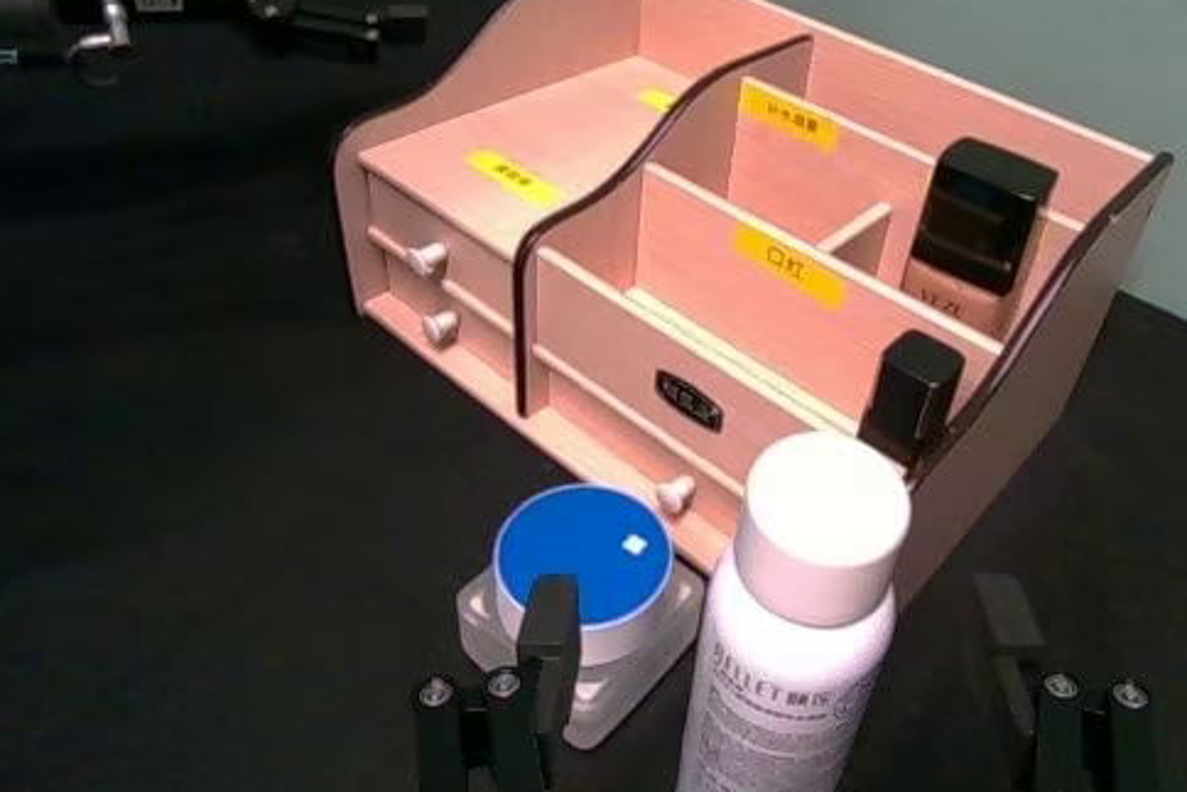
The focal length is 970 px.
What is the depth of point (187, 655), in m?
0.308
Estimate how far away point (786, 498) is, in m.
0.199
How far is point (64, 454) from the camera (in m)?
0.365
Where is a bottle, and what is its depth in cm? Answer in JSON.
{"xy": [798, 611], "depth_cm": 19.8}
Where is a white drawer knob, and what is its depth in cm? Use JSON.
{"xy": [427, 261], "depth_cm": 38.9}
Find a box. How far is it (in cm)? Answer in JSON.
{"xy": [633, 224], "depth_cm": 39.3}
